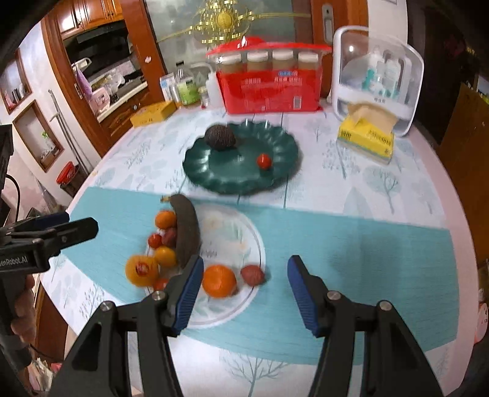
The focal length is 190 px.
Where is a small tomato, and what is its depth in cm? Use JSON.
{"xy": [263, 161], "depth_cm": 33.6}
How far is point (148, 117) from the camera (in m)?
0.584
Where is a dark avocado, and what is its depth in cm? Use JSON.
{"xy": [220, 137], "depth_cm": 36.9}
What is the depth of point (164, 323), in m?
0.062
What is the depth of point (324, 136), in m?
0.404
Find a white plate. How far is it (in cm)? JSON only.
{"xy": [241, 305], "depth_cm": 22.2}
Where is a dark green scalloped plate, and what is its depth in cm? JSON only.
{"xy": [226, 174], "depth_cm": 35.9}
